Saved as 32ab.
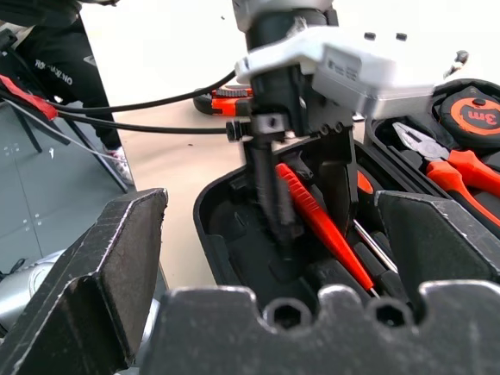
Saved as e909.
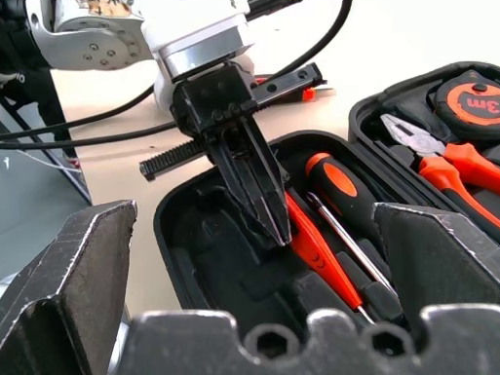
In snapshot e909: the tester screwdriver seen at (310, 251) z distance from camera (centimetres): 21.6
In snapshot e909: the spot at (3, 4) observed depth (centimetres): 24.1
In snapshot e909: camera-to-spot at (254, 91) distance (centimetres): 20.9
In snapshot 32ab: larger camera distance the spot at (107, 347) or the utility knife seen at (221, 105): utility knife seen at (221, 105)
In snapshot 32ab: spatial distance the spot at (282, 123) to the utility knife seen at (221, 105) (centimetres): 16.1
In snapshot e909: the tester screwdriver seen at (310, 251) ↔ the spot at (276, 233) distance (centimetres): 2.1
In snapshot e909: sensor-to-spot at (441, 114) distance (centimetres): 28.0
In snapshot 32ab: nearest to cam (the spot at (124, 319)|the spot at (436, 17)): spot at (124, 319)
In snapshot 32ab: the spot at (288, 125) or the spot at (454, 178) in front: spot at (288, 125)
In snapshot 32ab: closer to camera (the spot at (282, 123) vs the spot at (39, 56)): spot at (282, 123)
